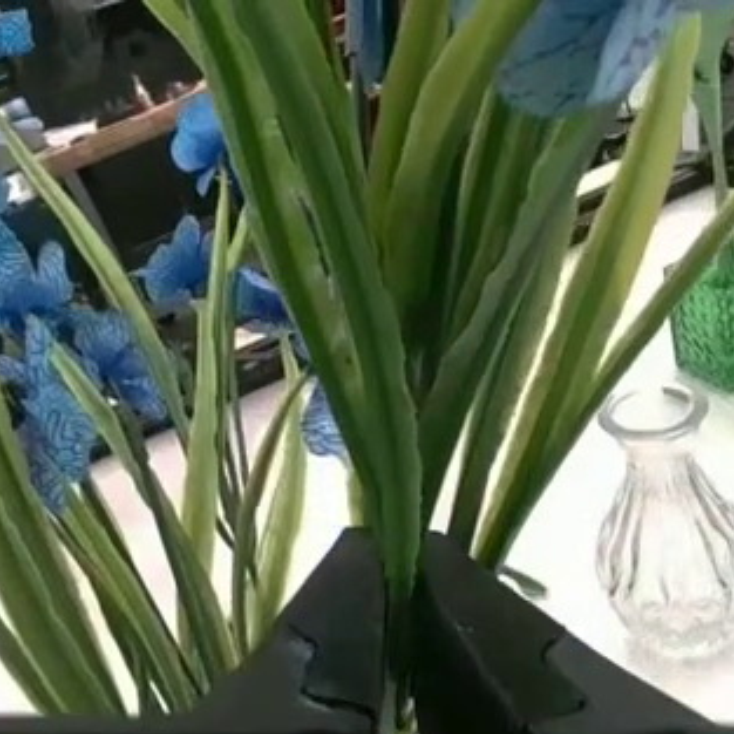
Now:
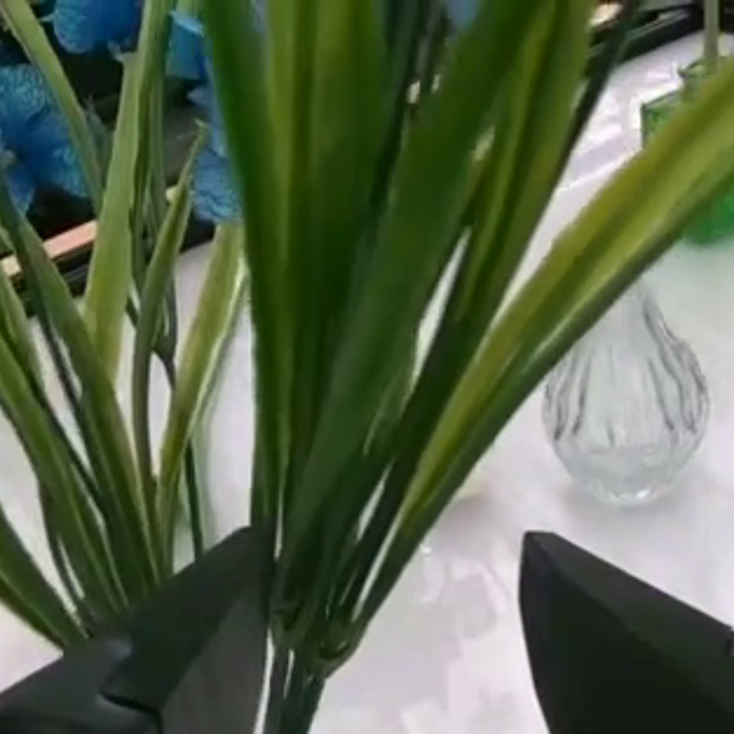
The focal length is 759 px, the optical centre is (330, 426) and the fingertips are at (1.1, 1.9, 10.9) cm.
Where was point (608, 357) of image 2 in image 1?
[656, 517]
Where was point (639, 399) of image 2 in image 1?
[689, 557]
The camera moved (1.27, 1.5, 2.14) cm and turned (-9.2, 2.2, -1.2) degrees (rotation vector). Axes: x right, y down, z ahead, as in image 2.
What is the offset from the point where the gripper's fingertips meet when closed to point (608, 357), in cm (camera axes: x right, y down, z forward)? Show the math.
Match in image 1: (656, 517)
Lens distortion: small
Corrected for the turn = (656, 517) rotated by (9.2, -2.2, 1.2) degrees = (619, 401)
Disparity in y = 401 - 357 = 44 px
Pixels from centre = 401 - 426 = -25 px
Depth = (focal length × move down - pixels from centre × move ahead) / disparity = (759 × 1.5 - (-25) × 2.14) / 44 = (1138.5 - (-53.5)) / 44 = 1192 / 44 = 27.1 cm
Right of the camera = (x - centre x) × depth / focal length = (608 - 330) × 27.1 / 759 = 9.9 cm
Down from the camera = (y - centre y) × depth / focal length = (357 - 426) × 27.1 / 759 = -2.5 cm
From the fingertips = (right, down, depth) - fingertips = (9.9, -2.5, 27.1) - (1.1, 1.9, 10.9) = (8.8, -4.4, 16.2) cm
Would closing now pinch that exact spot? no
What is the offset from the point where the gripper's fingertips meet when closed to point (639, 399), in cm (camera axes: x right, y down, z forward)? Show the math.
Match in image 1: (689, 557)
Lens distortion: small
Corrected for the turn = (689, 557) rotated by (9.2, -2.2, 1.2) degrees = (647, 440)
Disparity in y = 440 - 399 = 41 px
Pixels from centre = 440 - 426 = 14 px
Depth = (focal length × move down - pixels from centre × move ahead) / disparity = (759 × 1.5 - 14 × 2.14) / 41 = (1138.5 - 29.96) / 41 = 1108.54 / 41 = 27.0 cm
Right of the camera = (x - centre x) × depth / focal length = (639 - 330) × 27.0 / 759 = 11.0 cm
Down from the camera = (y - centre y) × depth / focal length = (399 - 426) × 27.0 / 759 = -1.0 cm
From the fingertips = (right, down, depth) - fingertips = (11.0, -1.0, 27.0) - (1.1, 1.9, 10.9) = (9.9, -2.9, 16.1) cm
Would closing now pinch that exact spot? no
